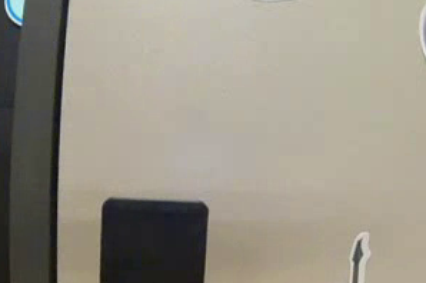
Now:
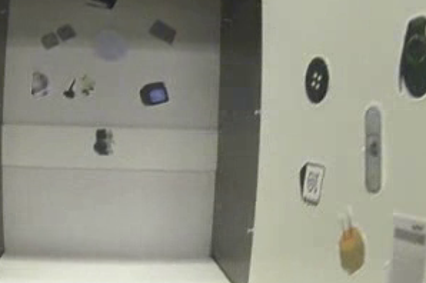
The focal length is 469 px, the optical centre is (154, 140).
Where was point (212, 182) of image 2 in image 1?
hidden
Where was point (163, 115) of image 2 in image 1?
hidden
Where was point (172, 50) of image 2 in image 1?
hidden
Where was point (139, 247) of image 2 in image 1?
out of view
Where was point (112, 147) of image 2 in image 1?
hidden
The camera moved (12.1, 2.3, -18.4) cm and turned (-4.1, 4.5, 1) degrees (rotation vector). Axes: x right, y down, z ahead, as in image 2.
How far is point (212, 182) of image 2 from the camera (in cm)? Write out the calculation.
Same point in image 1: hidden, so can't triangulate
Depth by eye ≈ 80.4 cm
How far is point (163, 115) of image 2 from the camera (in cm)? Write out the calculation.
Same point in image 1: hidden, so can't triangulate
Depth by eye ≈ 79.1 cm
